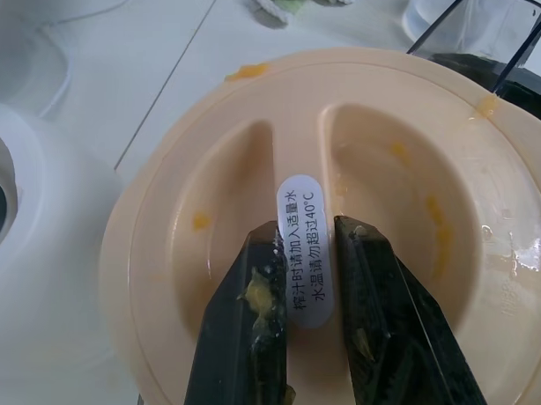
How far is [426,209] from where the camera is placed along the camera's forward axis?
10.6cm

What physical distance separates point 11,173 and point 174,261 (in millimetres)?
86

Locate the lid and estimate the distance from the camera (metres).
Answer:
(389, 140), 0.109 metres

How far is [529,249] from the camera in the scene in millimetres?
87

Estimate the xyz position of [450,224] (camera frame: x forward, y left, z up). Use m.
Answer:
(0.098, -0.052, -0.006)

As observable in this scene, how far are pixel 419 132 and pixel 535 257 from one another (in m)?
0.04

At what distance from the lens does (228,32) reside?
34.5cm

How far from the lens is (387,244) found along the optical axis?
7.7 centimetres

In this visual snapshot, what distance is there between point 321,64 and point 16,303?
13.9 cm

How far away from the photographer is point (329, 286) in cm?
8.6

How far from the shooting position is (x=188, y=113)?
0.12m

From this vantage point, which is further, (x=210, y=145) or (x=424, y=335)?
(x=210, y=145)

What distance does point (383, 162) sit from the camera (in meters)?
0.11

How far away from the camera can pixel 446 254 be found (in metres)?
0.10

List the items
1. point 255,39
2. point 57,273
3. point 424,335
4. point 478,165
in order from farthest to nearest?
point 255,39, point 57,273, point 478,165, point 424,335

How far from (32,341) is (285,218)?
0.438ft

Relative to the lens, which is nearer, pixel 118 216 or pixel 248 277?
pixel 248 277

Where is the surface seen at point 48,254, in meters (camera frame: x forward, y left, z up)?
(0.129, 0.083, -0.019)
